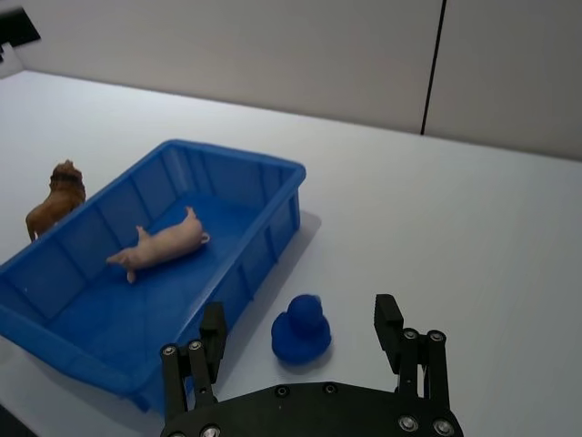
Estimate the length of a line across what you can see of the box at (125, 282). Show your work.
Physical size ≈ 24.3 cm
Opposite edges: (55, 369), (235, 149)
Size in the image = sqrt((235 - 55)^2 + (369 - 149)^2) = 284 px
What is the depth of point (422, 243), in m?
0.36
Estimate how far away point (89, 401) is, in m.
0.27
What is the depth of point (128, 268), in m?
0.33
